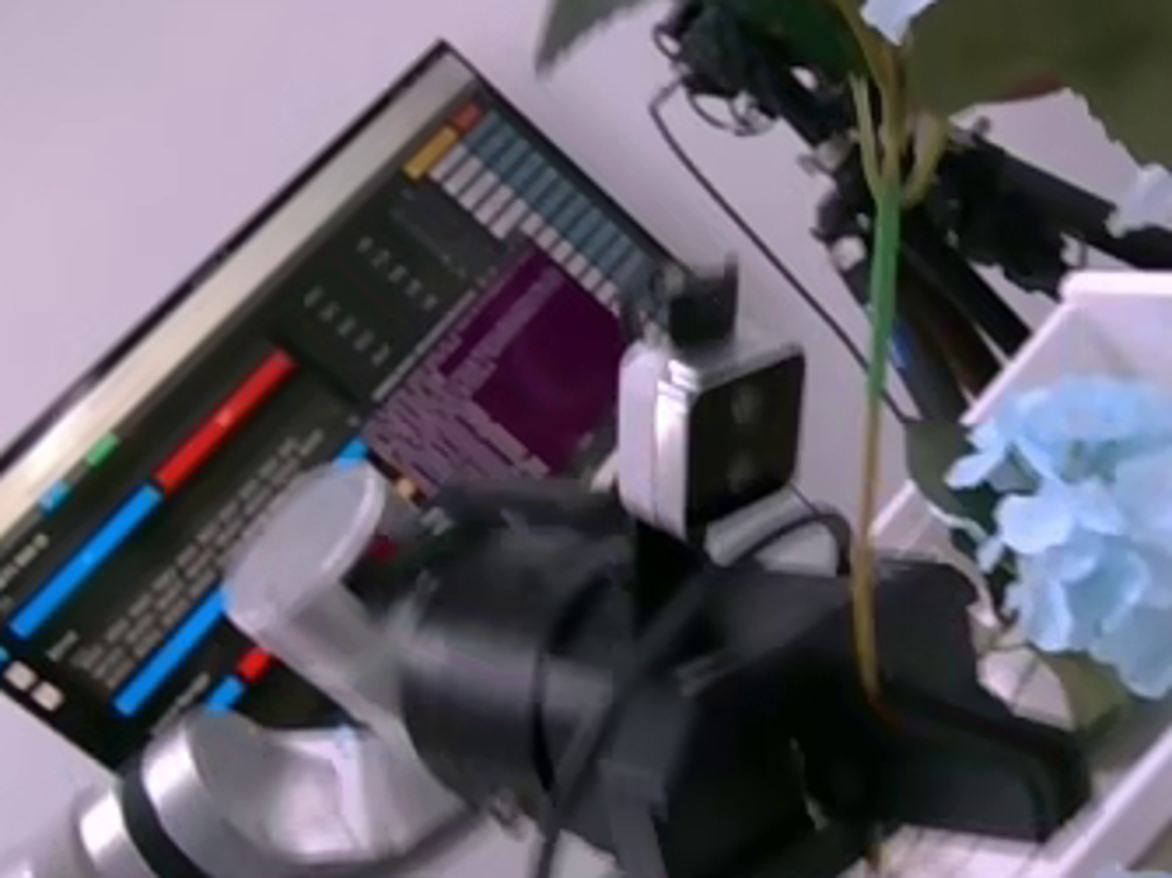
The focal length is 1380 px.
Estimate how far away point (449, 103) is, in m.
2.110
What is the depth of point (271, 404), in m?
1.892
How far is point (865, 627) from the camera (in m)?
0.316
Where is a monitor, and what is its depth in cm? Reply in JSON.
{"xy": [288, 432], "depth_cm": 189.7}
